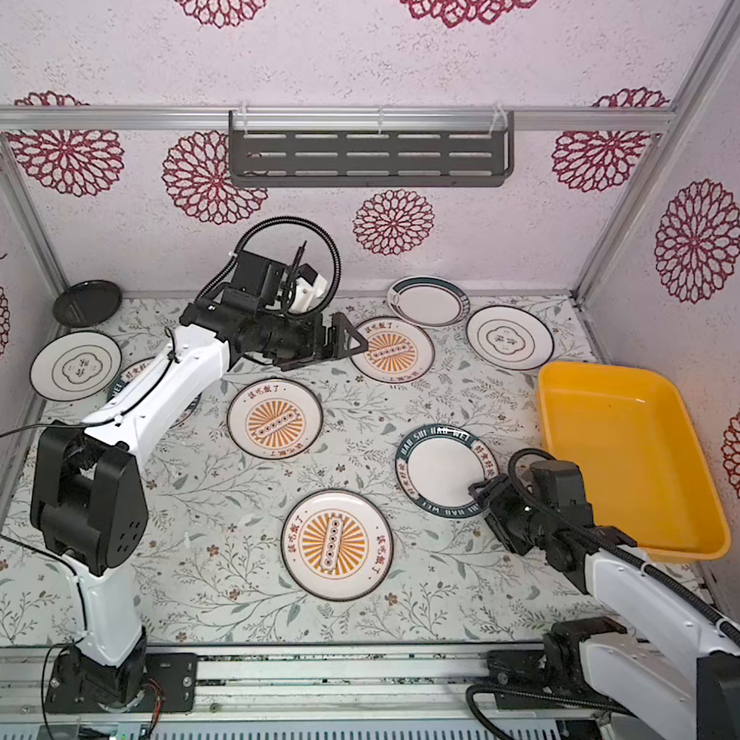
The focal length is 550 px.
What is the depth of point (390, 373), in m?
1.101
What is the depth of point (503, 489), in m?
0.811
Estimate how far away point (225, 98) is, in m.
0.944
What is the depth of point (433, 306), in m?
1.216
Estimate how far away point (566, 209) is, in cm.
113.4
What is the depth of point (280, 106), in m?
0.947
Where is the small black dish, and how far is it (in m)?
(89, 303), 1.216 m
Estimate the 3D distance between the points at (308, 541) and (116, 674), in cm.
34.2
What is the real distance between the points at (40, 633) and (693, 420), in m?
1.111
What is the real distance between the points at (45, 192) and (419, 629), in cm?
102.5
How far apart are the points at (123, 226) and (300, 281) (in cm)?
54.0
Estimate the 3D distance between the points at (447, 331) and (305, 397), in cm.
36.2
